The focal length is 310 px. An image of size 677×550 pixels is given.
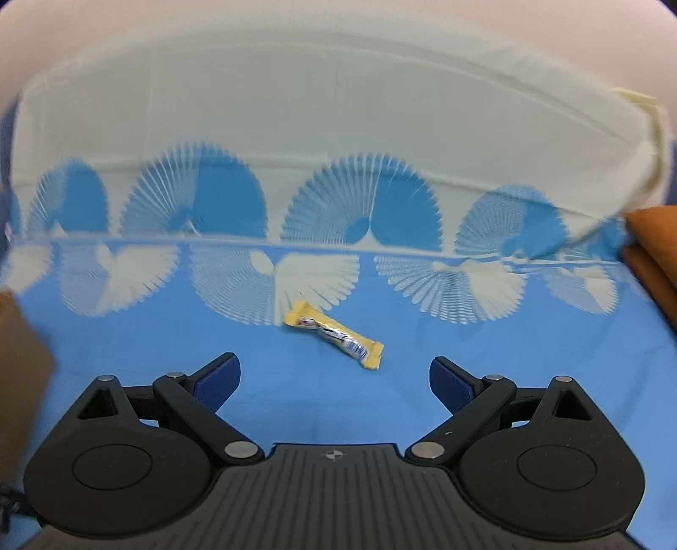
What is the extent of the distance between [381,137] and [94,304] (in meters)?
0.543

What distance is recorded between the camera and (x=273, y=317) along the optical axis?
0.407 meters

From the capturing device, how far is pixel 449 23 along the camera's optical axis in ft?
1.310

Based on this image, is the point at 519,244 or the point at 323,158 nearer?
the point at 323,158

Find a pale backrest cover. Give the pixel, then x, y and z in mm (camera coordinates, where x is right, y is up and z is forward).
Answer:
(339,127), at (5, 252, 468)

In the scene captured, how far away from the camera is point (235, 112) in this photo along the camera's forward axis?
17.33 inches

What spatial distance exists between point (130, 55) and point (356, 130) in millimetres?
449

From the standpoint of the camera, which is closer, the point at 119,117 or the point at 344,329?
the point at 344,329

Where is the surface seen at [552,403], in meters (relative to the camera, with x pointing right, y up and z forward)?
(0.059, -0.033, 0.067)

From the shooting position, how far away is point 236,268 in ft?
1.565

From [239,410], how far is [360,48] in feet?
1.793

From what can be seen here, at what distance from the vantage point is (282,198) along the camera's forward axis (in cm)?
49.8

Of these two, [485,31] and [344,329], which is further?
[485,31]

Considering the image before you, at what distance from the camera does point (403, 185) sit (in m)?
0.513

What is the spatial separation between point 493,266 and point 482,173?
0.173 meters

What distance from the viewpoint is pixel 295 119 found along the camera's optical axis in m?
0.457

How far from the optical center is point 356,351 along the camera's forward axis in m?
0.360

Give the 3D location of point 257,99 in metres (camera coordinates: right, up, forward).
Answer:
(-0.127, 0.297, 0.436)
